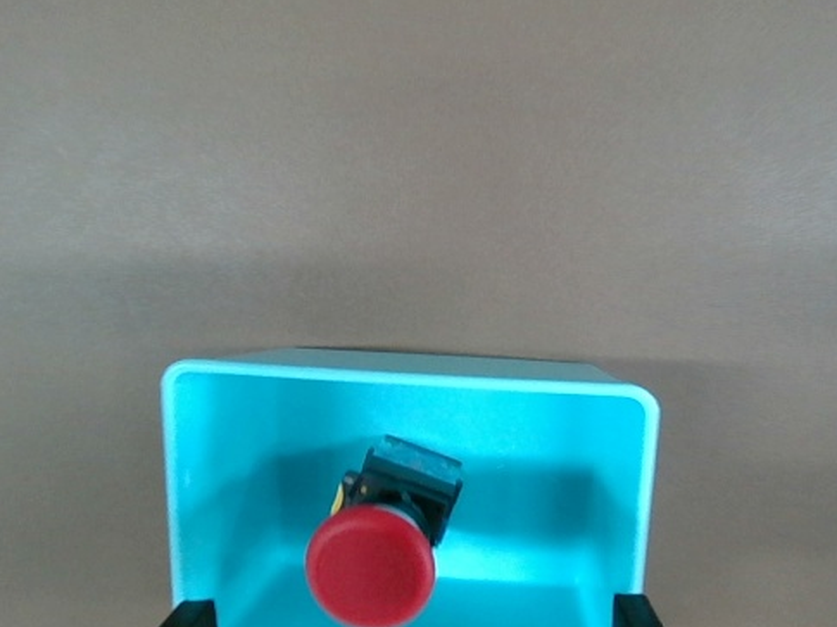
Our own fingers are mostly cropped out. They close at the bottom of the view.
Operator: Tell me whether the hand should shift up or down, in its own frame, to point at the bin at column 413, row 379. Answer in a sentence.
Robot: Shift up.
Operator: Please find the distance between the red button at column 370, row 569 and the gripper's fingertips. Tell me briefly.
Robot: Around 1.4in to the red button at column 370, row 569.
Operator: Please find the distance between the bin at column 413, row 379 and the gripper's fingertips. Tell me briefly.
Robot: Around 2.7in to the bin at column 413, row 379.
